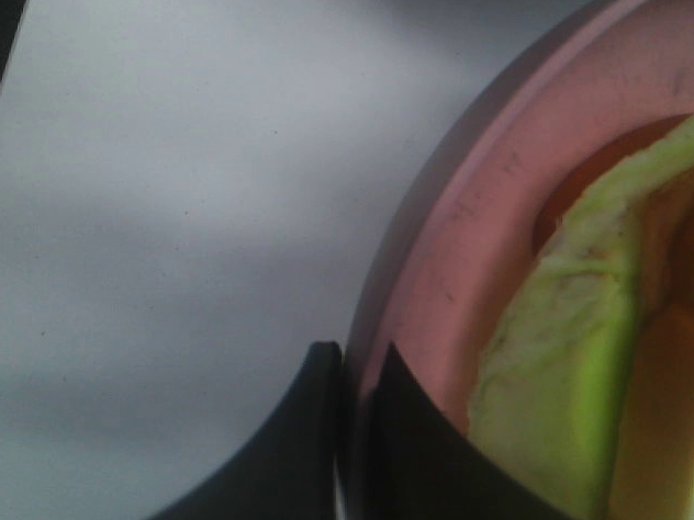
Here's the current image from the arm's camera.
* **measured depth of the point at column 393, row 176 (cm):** 26
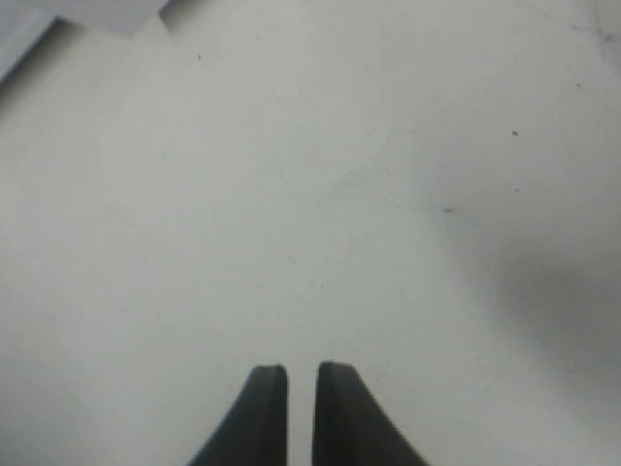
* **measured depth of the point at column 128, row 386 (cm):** 26
